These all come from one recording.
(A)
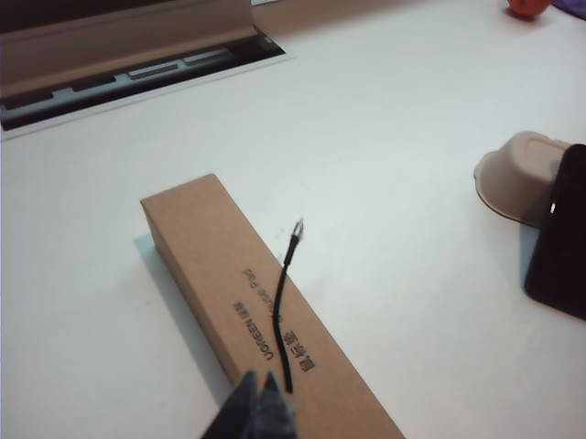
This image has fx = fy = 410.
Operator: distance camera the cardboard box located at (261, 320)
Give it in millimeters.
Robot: Close to 286 mm.
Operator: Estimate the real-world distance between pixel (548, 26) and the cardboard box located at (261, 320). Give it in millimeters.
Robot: About 814 mm, straight-line.
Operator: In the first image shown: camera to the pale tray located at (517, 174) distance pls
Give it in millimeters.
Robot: Its depth is about 445 mm.
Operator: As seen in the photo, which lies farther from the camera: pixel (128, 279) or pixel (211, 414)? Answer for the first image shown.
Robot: Pixel (128, 279).
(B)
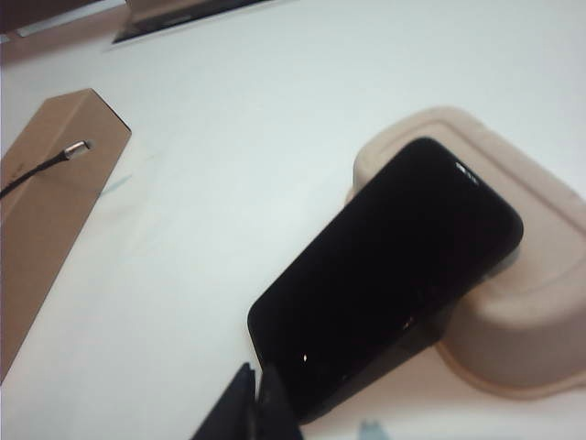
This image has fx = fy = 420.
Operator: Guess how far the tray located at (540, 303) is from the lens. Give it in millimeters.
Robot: 180 mm.
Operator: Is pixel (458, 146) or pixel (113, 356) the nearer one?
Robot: Pixel (458, 146) is closer.
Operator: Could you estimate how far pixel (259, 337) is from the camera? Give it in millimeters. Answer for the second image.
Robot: Close to 255 mm.
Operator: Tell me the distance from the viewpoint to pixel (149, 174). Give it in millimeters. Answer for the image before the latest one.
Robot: I'd estimate 448 mm.
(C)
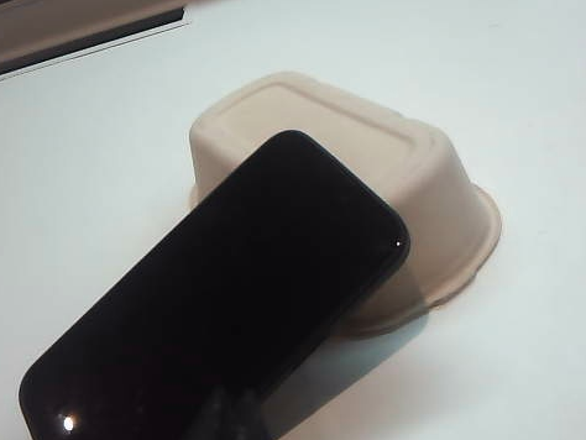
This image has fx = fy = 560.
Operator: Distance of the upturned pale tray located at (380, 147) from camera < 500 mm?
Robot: yes
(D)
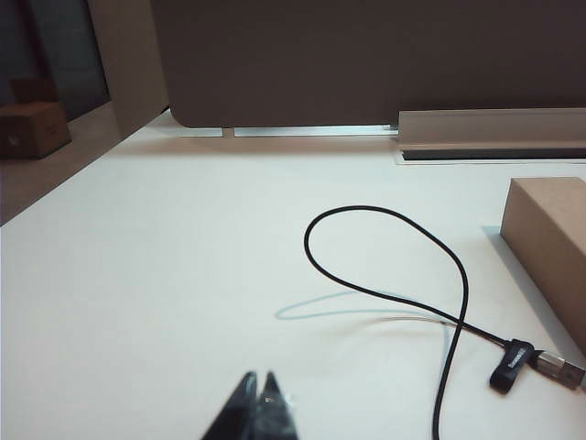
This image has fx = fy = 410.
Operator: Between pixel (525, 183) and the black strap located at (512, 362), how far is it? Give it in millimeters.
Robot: About 197 mm apart.
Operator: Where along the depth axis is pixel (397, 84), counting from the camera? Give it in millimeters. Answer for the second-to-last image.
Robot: 391 mm or so.
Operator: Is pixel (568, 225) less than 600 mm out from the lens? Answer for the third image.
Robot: yes
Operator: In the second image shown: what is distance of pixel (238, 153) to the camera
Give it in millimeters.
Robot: Looks like 396 mm.
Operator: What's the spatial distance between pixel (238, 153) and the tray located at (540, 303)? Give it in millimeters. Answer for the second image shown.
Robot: It's about 287 mm.
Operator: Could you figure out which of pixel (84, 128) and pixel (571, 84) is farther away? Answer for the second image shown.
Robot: It's pixel (84, 128).
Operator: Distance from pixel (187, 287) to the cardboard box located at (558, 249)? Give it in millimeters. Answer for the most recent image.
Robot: Roughly 322 mm in a straight line.
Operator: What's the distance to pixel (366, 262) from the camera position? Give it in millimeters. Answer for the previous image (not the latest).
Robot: That's 204 mm.
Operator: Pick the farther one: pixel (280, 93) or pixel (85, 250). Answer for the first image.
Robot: It's pixel (280, 93).
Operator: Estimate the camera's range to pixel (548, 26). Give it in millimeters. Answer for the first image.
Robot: I'd say 774 mm.
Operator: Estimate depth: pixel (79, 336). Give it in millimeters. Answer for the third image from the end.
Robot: The camera is 328 mm from pixel (79, 336).
